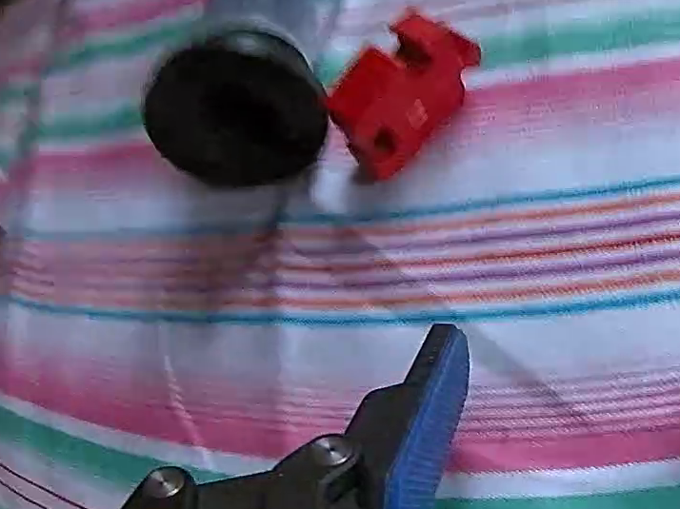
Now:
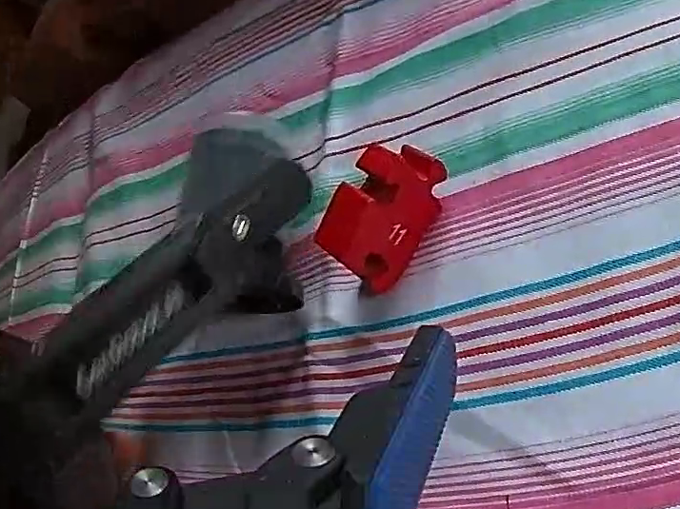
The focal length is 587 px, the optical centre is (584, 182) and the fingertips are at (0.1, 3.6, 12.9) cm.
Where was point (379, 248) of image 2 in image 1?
[395, 127]
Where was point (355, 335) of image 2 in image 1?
[345, 225]
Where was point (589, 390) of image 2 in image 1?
[617, 314]
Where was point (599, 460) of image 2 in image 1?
[622, 394]
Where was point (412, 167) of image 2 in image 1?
[449, 43]
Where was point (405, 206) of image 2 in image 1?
[433, 85]
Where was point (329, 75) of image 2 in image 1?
out of view
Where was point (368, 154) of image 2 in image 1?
[403, 18]
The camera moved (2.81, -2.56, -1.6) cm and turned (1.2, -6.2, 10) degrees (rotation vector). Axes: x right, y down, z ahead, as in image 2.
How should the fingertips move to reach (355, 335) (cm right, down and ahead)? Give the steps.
In image 1: (345, 225)
Lens distortion: too large to triangulate
Estimated depth: about 18.4 cm
Right of the camera: about -7.8 cm
Down from the camera: about 5.2 cm
Offset = (right, down, depth) - fingertips = (-7.8, 5.2, 18.4) - (0.1, 3.6, 12.9) = (-7.9, 1.6, 5.5) cm
If I closed now, would that point be between the fingertips? no
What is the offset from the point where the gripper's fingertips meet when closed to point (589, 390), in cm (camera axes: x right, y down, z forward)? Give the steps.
In image 1: (617, 314)
Lens distortion: small
Without the rotation = (617, 314) rotated by (-1.2, 6.2, -10) degrees = (705, 315)
Disparity in x = 705 - 589 = 116 px
Pixels from centre = 705 - 584 = 121 px
Depth = (focal length * move right - pixels from centre * move ahead) / disparity = (587 * 2.81 - 121 * (-1.6)) / 116 = (1649.47 - (-193.6)) / 116 = 1843.07 / 116 = 15.9 cm
Right of the camera: about 0.1 cm
Down from the camera: about 5.9 cm
Offset = (right, down, depth) - fingertips = (0.1, 5.9, 15.9) - (0.1, 3.6, 12.9) = (0.0, 2.3, 3.0) cm
If I closed now, would that point be between the fingertips? no
